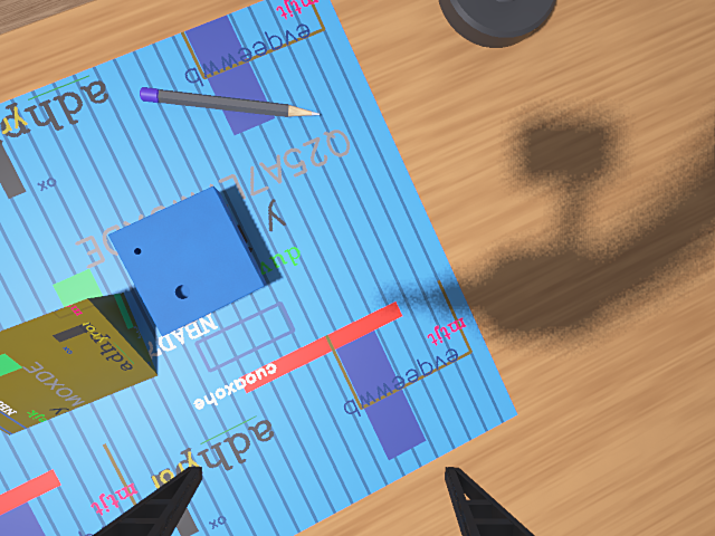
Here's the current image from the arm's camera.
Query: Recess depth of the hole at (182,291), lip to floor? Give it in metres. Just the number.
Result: 0.007
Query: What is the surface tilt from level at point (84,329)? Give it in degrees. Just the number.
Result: 43
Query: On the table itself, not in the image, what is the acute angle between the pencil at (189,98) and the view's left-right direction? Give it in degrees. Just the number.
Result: 4
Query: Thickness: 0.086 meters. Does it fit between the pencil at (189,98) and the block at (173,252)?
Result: No
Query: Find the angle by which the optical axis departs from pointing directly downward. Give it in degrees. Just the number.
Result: 8
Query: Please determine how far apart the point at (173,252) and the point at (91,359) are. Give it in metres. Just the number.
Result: 0.086
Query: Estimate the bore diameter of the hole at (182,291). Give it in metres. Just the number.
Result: 0.010
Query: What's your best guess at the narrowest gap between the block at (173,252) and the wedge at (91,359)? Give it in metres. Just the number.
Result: 0.017
